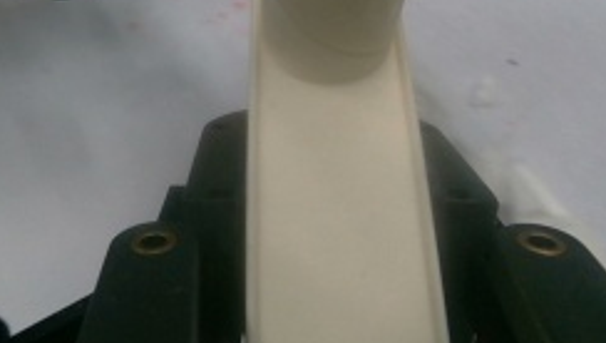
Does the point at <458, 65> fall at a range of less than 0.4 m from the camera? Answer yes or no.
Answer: yes
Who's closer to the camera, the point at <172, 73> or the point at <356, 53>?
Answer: the point at <356, 53>
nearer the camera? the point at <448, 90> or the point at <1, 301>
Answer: the point at <1, 301>
